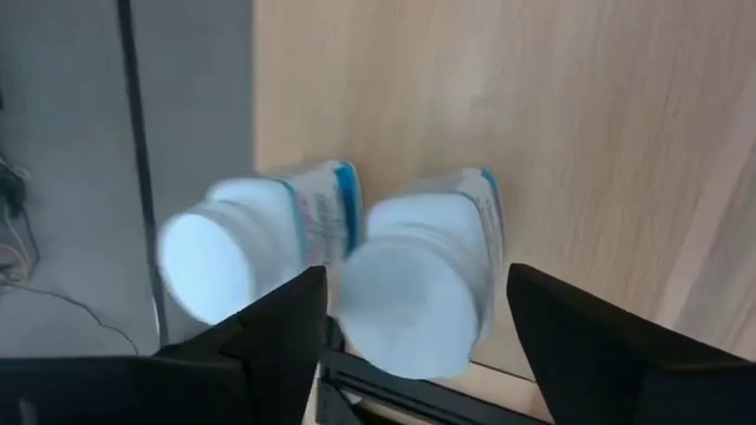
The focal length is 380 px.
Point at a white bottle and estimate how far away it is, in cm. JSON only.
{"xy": [272, 226], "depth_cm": 12.7}
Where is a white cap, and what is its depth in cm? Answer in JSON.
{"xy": [390, 306], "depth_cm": 9.7}
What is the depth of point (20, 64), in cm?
135.4
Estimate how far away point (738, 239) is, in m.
0.254
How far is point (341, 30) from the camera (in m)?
0.170
